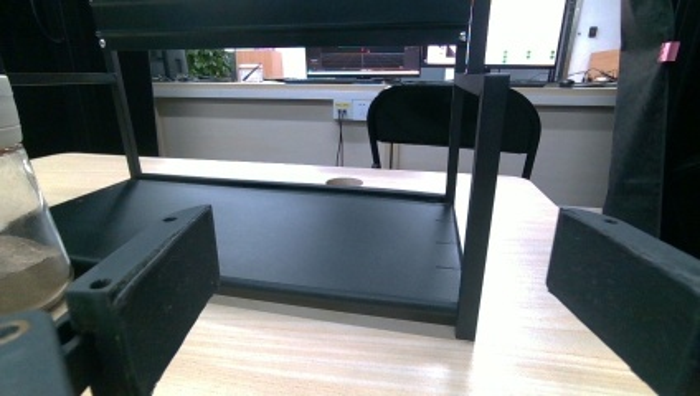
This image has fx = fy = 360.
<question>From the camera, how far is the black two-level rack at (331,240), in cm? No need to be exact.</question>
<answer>Roughly 34 cm from the viewpoint.</answer>
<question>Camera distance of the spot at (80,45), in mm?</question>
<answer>About 1425 mm from the camera.</answer>
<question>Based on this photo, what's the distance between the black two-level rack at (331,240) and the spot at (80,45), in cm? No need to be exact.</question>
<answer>Best guess: 165 cm.</answer>
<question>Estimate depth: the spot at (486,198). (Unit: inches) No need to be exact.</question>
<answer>It's about 8 in away.</answer>
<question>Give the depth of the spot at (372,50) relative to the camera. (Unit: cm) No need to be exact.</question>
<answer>187 cm, roughly.</answer>
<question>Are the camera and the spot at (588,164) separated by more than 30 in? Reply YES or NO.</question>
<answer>YES</answer>
